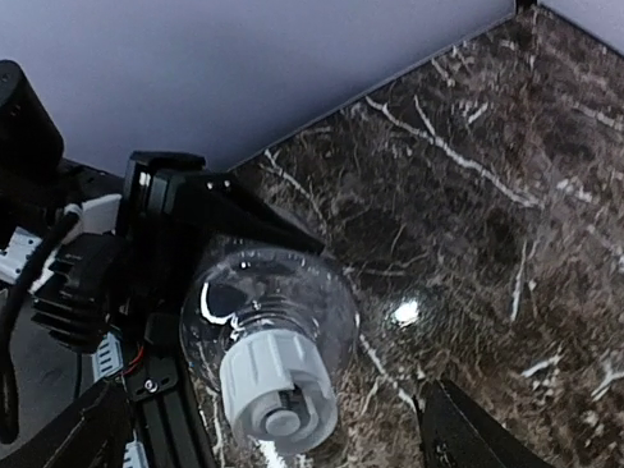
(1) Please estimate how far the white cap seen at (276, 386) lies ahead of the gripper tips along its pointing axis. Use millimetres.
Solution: 11 millimetres
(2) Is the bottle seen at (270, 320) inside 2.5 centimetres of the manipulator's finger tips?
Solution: no
